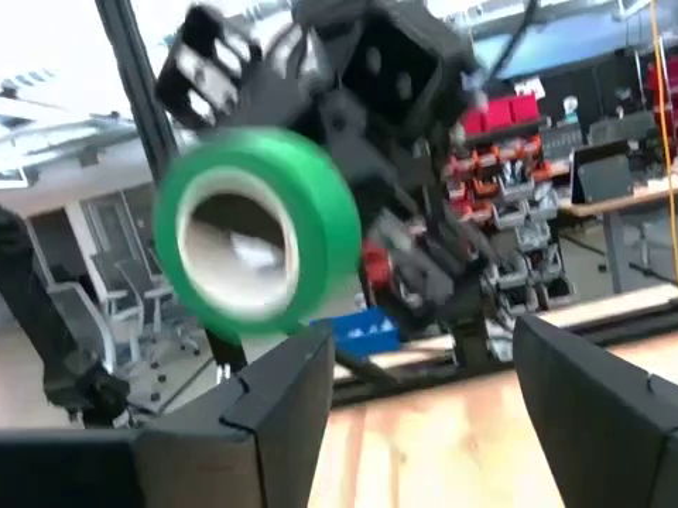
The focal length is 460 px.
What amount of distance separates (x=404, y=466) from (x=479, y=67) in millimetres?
457

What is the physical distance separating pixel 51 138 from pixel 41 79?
0.660 meters

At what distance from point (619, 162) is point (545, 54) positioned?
2.986 meters

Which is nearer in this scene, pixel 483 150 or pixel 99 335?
pixel 483 150

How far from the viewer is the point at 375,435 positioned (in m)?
0.599

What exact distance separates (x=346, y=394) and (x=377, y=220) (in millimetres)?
552

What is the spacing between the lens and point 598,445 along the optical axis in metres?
0.069

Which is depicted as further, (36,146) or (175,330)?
(36,146)

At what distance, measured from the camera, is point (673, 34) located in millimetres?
4230

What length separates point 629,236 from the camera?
3.481 metres

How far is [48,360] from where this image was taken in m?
0.711

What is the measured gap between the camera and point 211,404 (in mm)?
67

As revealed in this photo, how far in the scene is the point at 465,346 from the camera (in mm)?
673

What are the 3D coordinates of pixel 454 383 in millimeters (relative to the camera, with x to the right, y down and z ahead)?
(173, 193, 670)

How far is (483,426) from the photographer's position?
0.544 m

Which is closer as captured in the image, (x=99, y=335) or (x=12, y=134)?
(x=99, y=335)

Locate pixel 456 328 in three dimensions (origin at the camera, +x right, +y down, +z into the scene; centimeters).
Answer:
(17.9, 11.2, 68.0)

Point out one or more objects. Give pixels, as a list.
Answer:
- roll [257,232]
